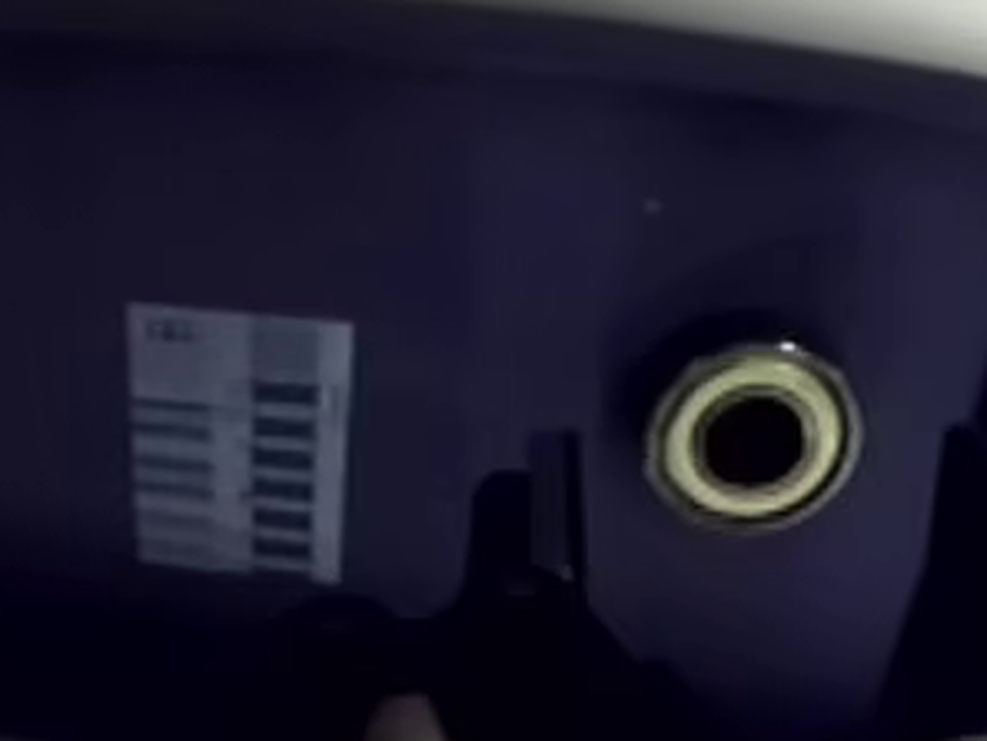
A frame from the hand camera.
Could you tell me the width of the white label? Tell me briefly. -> 3.6 centimetres wide.
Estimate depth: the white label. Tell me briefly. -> 19.8 centimetres from the camera.
